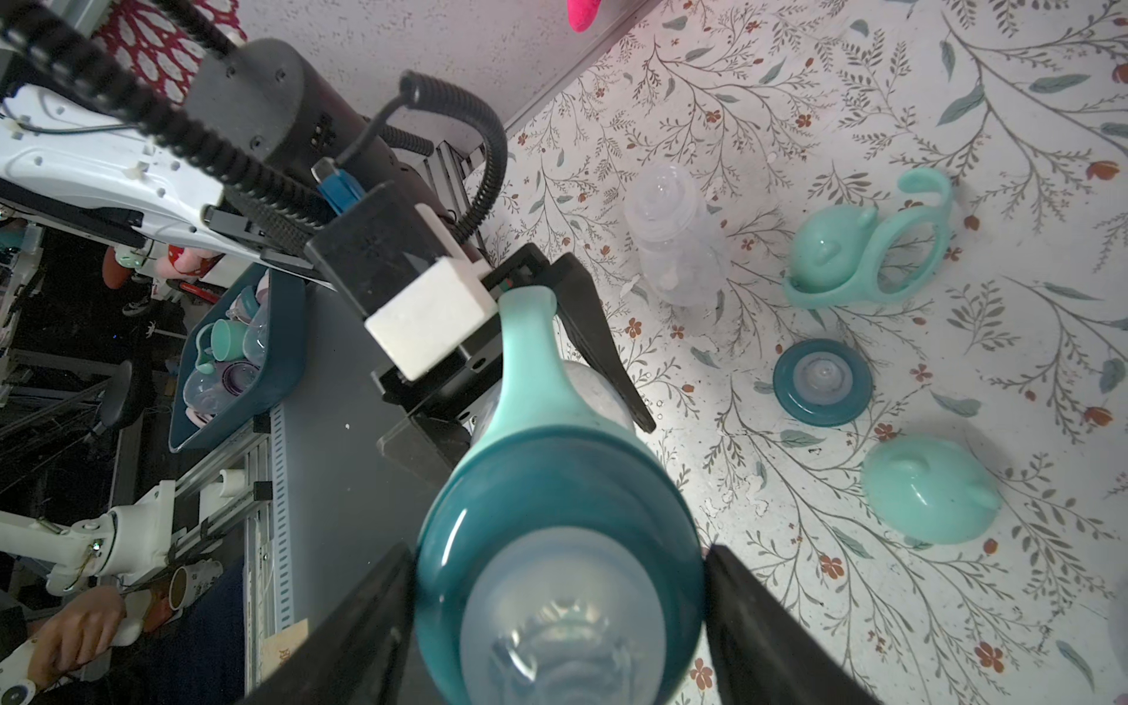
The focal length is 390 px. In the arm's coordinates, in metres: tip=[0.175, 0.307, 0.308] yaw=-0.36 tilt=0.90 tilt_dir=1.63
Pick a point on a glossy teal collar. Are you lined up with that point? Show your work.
Glossy teal collar: at (549, 483)
Going straight down, the gripper lands at: (561, 570)
Gap right in the image ≈ 0.008 m (as if seen from straight overhead; perspective puts the point's pixel left of the landing spot)
Gap up in the image ≈ 0.018 m
Image right, in the arm's axes = (cos(yaw), sin(yaw)) = (cos(-0.36), sin(-0.36)) = (0.936, -0.352)
Image up, in the arm's axes = (-sin(yaw), cos(yaw)) = (0.352, 0.936)
Move = gap right × image right + gap up × image up = 0.008 × (0.936, -0.352) + 0.018 × (0.352, 0.936) = (0.014, 0.014) m
Target = tip + move = (0.175, 0.307) + (0.014, 0.014) = (0.189, 0.321) m
Length of the move = √(0.014² + 0.014²) = 0.01980 m
Lined up (within 0.02 m)? 0.01980 < 0.02, so yes
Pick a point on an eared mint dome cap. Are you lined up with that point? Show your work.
Eared mint dome cap: at (837, 249)
Going straight down, the gripper lands at: (561, 570)
Gap right in the image ≈ 0.115 m
Gap up in the image ≈ 0.183 m
Image right, in the arm's axes = (cos(yaw), sin(yaw)) = (cos(-0.36), sin(-0.36)) = (0.936, -0.352)
Image up, in the arm's axes = (-sin(yaw), cos(yaw)) = (0.352, 0.936)
Move = gap right × image right + gap up × image up = 0.115 × (0.936, -0.352) + 0.183 × (0.352, 0.936) = (0.172, 0.131) m
Target = tip + move = (0.175, 0.307) + (0.172, 0.131) = (0.347, 0.438) m
Length of the move = √(0.172² + 0.131²) = 0.216 m
Lined up (within 0.02 m)? 0.216 ≥ 0.02, so no
